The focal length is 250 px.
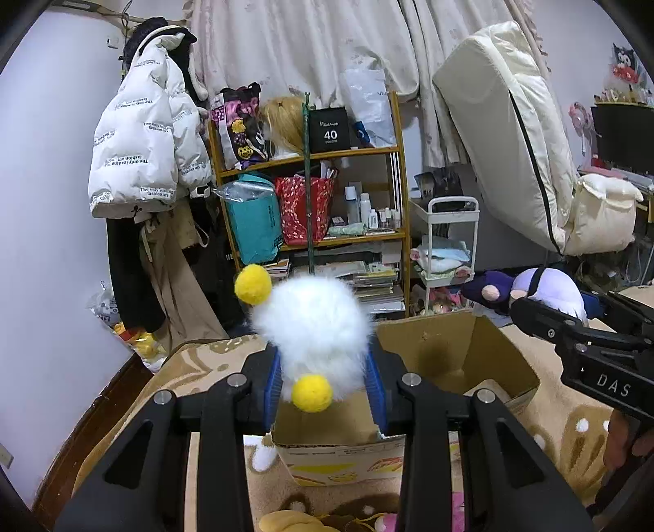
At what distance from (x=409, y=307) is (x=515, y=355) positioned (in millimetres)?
893

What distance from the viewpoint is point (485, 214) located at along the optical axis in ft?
3.63

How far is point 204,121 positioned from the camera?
766mm

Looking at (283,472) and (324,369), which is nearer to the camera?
(324,369)

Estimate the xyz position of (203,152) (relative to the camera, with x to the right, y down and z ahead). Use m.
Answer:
(-0.415, -0.396, 0.736)

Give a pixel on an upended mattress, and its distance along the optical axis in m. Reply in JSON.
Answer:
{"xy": [510, 135], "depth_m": 0.501}

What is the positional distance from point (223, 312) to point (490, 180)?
49.14 inches

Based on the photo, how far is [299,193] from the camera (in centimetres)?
86.5

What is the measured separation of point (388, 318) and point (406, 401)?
106.8 cm

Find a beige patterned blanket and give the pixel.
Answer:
(543, 413)

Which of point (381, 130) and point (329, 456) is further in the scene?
point (381, 130)

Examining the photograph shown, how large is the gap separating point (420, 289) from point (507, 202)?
52.2 cm

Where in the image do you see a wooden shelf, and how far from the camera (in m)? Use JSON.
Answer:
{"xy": [361, 153], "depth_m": 0.810}

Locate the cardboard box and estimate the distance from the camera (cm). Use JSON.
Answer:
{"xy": [457, 360], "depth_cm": 30.5}

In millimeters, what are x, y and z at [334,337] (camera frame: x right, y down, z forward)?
(4, 27, 93)

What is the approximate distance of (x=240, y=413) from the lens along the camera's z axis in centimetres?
6.3

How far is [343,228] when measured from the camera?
0.96 meters

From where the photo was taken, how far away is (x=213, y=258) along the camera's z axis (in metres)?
1.04

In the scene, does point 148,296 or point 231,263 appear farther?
point 231,263

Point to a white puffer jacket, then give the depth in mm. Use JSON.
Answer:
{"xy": [143, 135], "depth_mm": 508}

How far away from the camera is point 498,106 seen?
0.49 metres

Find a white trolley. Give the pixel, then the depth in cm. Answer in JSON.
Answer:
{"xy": [453, 217], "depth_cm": 73.0}

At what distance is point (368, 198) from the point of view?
1005 millimetres
